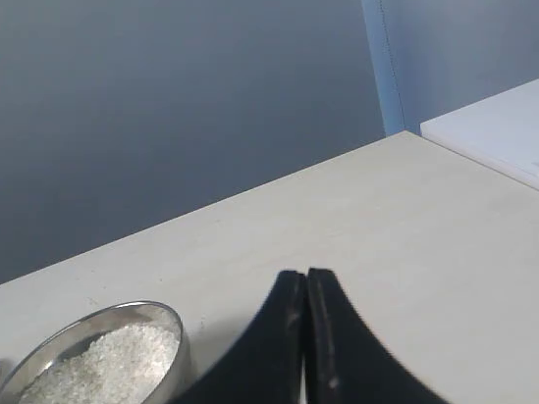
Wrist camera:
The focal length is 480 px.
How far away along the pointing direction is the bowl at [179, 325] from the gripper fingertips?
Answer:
0.19 m from the fingertips.
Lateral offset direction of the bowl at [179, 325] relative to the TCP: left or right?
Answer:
For the bowl at [179, 325], it's left.
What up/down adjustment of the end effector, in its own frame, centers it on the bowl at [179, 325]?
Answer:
It's 0.15 m down in the gripper's frame.
